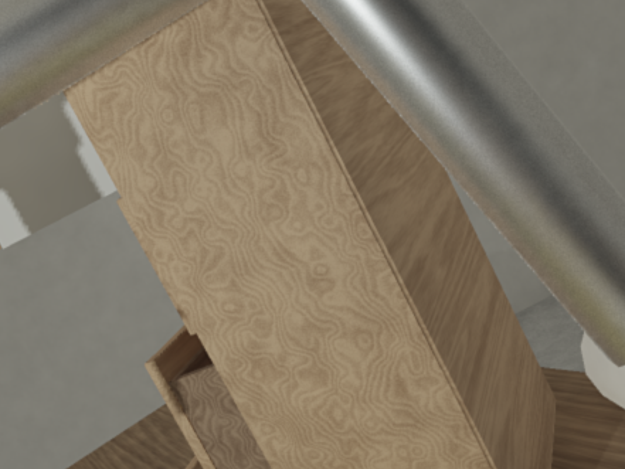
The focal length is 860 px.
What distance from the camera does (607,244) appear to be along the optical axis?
0.57m

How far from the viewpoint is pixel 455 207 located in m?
0.90

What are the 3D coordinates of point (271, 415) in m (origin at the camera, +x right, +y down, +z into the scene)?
(-0.036, 0.158, 0.747)

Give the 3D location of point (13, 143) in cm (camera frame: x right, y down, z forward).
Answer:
(-26.0, -7.9, 74.6)

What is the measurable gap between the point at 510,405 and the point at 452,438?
12.6 cm

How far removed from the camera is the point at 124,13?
1.712 ft

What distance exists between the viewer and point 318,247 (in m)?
0.68

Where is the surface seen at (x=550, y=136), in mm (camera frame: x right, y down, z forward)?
(154, -63, 563)

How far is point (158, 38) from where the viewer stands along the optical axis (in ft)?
2.18

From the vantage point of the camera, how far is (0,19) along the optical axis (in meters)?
0.51

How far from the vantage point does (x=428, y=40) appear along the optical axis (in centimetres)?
54.0

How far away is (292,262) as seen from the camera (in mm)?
694

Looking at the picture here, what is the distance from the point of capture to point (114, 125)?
2.299ft
